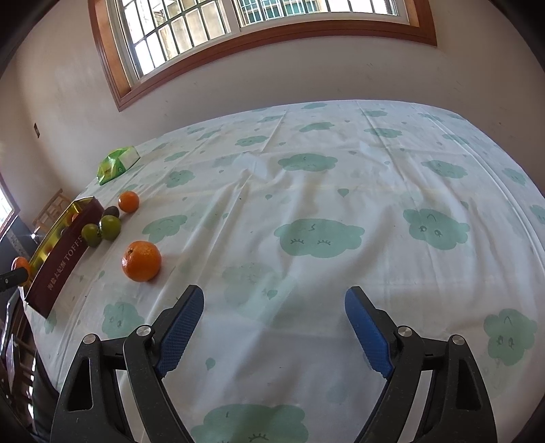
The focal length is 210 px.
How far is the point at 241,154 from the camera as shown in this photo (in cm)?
31.3

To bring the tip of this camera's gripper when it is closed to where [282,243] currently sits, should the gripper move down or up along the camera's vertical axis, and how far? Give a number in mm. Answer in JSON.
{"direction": "up", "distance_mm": 27}

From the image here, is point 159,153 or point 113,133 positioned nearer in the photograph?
point 159,153

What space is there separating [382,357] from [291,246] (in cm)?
11.3

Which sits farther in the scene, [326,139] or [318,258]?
[326,139]

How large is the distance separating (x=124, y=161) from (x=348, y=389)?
2.174ft

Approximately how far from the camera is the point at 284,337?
115mm

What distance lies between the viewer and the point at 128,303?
156 millimetres

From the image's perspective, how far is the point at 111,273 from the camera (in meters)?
0.189

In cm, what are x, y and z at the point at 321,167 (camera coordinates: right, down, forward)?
(5.8, -7.6, 23.8)

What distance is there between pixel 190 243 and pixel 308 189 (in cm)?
13.0

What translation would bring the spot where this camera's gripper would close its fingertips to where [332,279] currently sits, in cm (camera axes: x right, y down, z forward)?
(3.9, -0.3, 0.7)

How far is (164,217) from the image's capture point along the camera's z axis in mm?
240

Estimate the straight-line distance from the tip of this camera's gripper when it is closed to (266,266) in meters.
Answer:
0.029

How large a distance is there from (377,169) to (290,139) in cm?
16.0

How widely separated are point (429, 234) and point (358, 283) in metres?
0.079

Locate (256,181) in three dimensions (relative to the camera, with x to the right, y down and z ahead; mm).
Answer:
(-20, -58, 245)

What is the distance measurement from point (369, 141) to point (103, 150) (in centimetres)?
164.1

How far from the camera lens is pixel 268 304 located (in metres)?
0.134

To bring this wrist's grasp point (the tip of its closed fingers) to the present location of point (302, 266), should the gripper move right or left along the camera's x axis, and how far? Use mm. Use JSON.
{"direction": "right", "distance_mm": 20}

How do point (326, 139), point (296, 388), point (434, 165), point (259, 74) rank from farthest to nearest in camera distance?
1. point (259, 74)
2. point (326, 139)
3. point (434, 165)
4. point (296, 388)

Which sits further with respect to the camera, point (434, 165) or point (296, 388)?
point (434, 165)

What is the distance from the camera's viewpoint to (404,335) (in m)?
0.063

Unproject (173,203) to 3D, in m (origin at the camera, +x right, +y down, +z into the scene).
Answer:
(-0.135, -0.036, 0.259)

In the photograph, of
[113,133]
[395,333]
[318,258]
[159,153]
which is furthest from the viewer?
[113,133]

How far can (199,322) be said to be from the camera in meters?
0.133

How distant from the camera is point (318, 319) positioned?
0.390ft
